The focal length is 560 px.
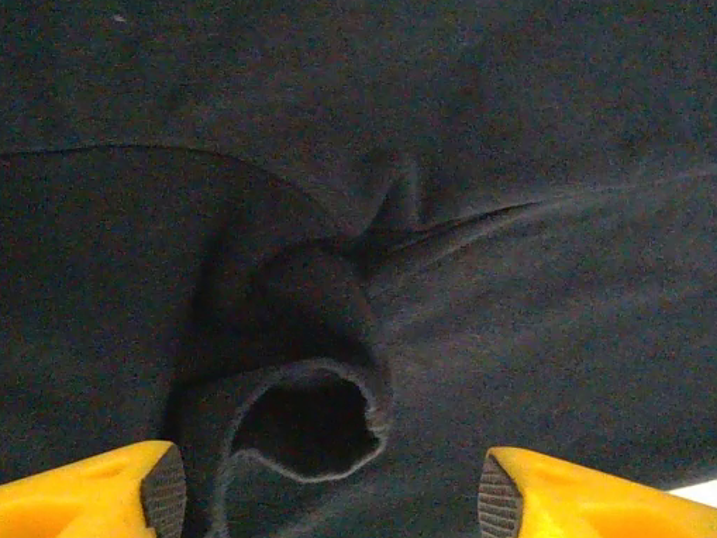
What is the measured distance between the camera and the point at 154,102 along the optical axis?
0.147 m

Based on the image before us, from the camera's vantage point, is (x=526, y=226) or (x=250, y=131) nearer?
(x=250, y=131)

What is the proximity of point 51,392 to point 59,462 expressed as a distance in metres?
0.019

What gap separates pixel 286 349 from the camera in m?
0.149

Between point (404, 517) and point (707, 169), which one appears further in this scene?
point (707, 169)

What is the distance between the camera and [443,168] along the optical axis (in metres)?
0.172

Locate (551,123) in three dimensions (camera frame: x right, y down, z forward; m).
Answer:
(0.063, -0.047, 0.183)

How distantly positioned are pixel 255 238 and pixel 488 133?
8.2 centimetres

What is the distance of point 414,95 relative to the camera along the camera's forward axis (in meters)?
0.170

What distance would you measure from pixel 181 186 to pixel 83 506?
9.5 cm

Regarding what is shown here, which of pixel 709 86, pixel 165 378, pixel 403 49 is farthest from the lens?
pixel 709 86

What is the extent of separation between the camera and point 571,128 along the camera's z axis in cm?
18.5

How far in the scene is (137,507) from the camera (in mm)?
72

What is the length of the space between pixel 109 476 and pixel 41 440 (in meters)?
0.083

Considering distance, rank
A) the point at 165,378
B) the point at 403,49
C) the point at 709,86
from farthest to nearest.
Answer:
the point at 709,86
the point at 403,49
the point at 165,378

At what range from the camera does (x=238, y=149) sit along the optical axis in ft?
0.496

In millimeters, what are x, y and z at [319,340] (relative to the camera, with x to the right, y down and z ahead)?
(-11, 19, 150)

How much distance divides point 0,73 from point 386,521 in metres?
0.167

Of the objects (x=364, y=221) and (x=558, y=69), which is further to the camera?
(x=558, y=69)

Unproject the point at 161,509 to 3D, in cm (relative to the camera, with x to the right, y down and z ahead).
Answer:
(-3.0, 3.6, 8.2)

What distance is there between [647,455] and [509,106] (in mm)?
131

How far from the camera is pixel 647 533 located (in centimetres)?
7.3

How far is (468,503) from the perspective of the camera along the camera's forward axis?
181mm
